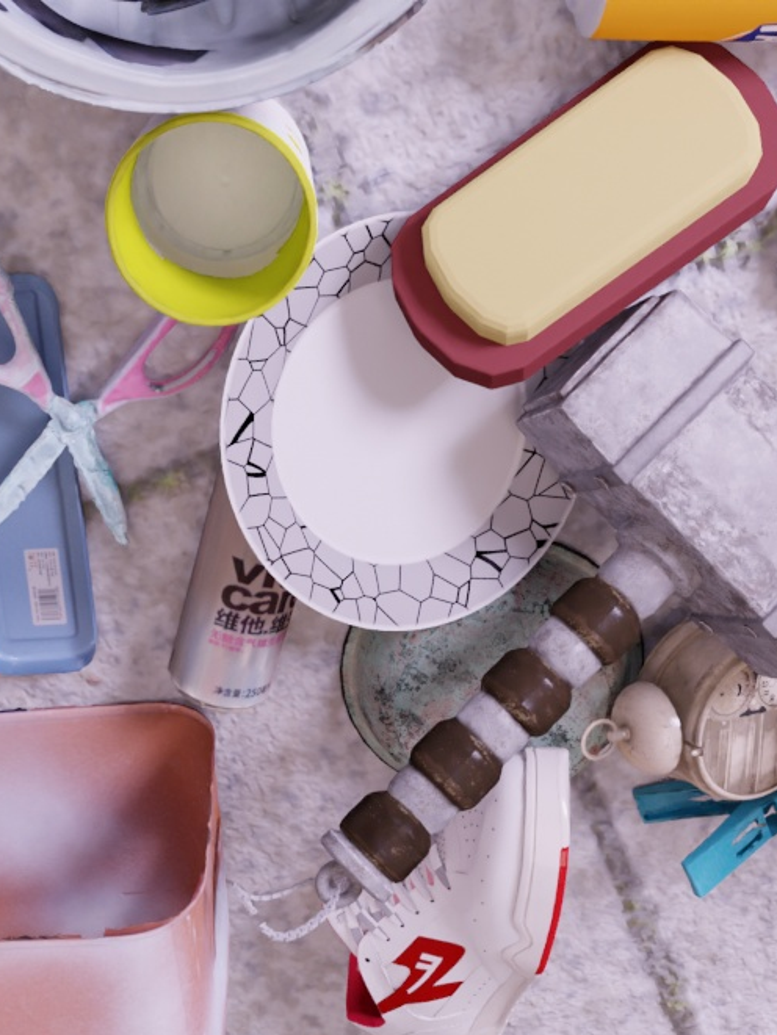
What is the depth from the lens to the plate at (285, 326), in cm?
65.7
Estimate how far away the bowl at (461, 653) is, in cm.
73.5
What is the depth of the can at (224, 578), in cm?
70.2
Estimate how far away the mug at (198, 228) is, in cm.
59.8
